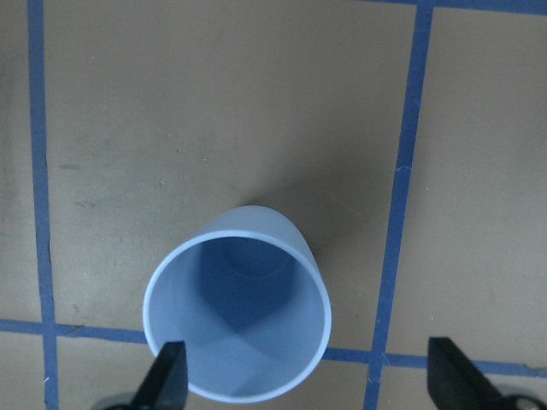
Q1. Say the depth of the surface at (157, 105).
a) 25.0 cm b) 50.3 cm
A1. a

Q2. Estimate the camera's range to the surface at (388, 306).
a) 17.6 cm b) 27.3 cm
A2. b

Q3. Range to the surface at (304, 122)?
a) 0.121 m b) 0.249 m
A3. b

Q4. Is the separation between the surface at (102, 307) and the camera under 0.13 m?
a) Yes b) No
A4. b

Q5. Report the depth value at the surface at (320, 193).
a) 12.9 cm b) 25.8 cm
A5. b

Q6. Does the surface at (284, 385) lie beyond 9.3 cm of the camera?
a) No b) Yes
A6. b

